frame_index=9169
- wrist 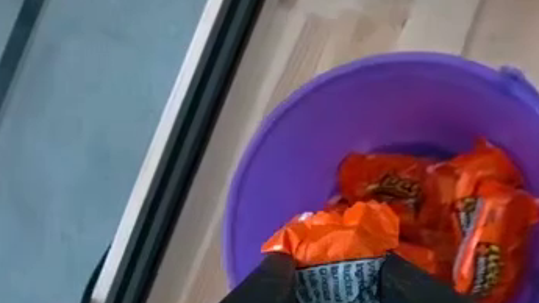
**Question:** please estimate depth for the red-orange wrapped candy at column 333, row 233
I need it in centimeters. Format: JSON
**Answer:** {"answer_cm": 10.2}

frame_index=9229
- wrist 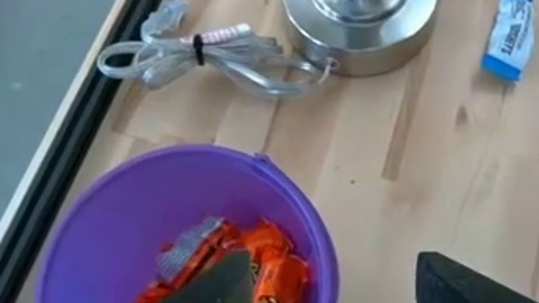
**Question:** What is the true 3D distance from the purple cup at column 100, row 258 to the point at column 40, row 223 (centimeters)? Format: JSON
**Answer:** {"answer_cm": 11.1}

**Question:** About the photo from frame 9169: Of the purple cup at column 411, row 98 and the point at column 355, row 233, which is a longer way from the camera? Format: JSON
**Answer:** {"answer": "purple cup at column 411, row 98"}

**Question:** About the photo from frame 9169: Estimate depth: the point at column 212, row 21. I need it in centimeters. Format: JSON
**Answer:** {"answer_cm": 34.8}

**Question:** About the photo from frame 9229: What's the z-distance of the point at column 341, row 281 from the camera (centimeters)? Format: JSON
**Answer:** {"answer_cm": 34.7}

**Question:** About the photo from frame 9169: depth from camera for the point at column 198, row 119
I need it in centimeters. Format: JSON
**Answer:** {"answer_cm": 34.0}

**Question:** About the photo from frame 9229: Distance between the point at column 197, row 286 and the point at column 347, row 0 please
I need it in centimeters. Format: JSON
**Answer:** {"answer_cm": 34.4}

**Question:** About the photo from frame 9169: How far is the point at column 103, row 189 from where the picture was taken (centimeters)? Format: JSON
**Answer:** {"answer_cm": 142.6}

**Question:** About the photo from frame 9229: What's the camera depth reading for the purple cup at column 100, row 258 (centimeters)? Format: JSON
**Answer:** {"answer_cm": 29.1}

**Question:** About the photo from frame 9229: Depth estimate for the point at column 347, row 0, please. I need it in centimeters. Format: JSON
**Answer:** {"answer_cm": 39.2}

